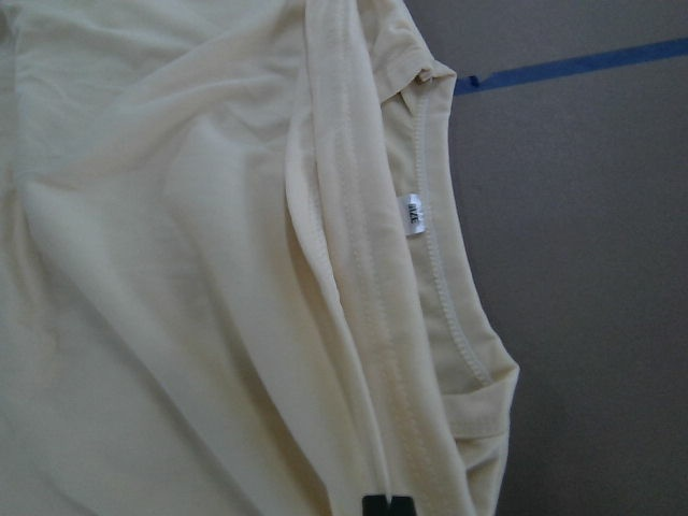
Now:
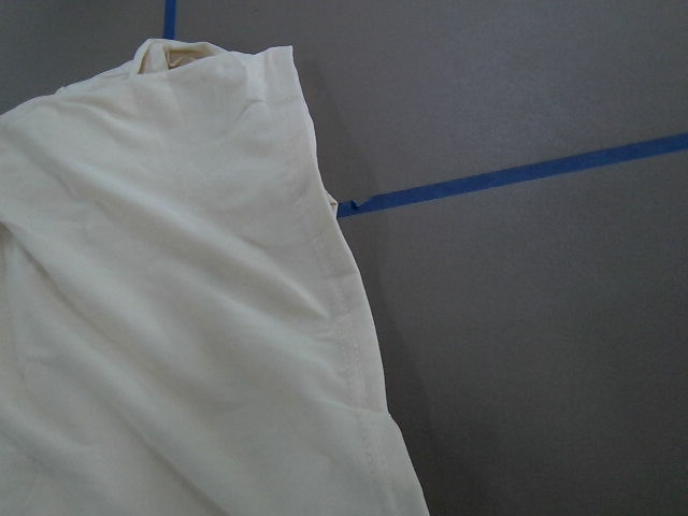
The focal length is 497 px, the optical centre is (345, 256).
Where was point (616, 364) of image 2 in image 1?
out of view
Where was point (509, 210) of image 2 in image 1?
[664, 87]
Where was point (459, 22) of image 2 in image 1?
out of view
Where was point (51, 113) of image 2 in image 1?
out of view
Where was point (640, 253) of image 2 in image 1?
out of view
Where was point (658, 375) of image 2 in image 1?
out of view
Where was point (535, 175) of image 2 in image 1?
out of view
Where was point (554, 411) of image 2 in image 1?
out of view
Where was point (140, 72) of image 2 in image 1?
out of view
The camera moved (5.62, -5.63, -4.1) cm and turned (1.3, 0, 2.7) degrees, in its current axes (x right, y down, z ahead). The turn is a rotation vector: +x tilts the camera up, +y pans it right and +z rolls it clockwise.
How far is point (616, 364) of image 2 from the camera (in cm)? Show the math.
Match in image 1: out of view, so can't triangulate
Depth ≈ 23.7 cm
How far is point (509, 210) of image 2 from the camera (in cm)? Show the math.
Match in image 1: (664, 87)
Lens distortion: small
With the camera's turn undone = (664, 87) rotated by (-1.3, 0, -2.7) degrees = (654, 85)
Disparity in x = 654 - 509 = 145 px
Pixels from centre = 654 - 345 = 309 px
Depth = (focal length · move right - pixels from centre · move ahead) / disparity = (497 · 5.62 - 309 · (-4.1)) / 145 = (2793.14 - (-1266.9)) / 145 = 4060.04 / 145 = 28.0 cm
